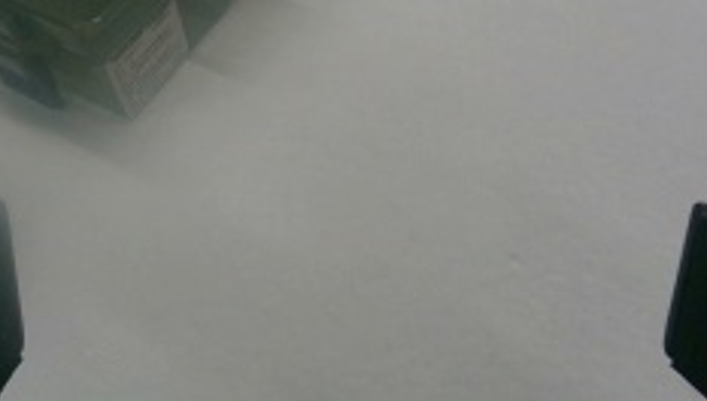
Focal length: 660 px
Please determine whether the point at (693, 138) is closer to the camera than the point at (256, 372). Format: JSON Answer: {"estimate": false}
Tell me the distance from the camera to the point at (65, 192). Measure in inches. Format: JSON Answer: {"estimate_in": 8.2}
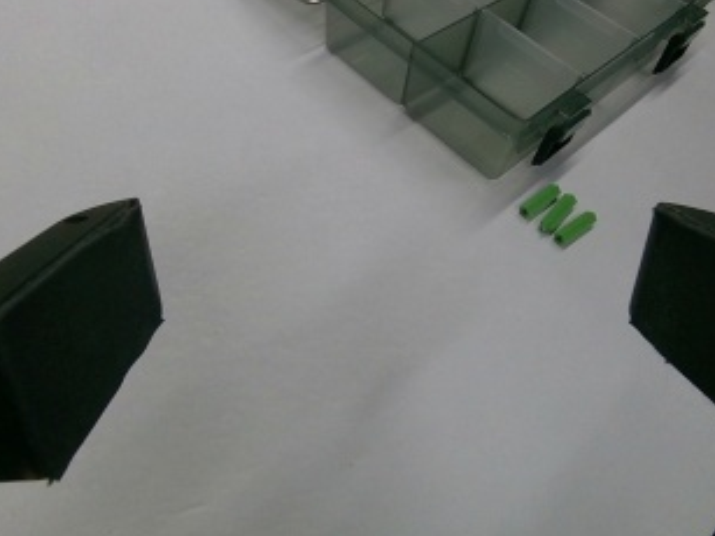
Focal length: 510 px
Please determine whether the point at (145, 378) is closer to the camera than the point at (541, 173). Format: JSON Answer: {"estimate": true}
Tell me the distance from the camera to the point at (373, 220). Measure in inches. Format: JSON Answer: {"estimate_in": 8.9}
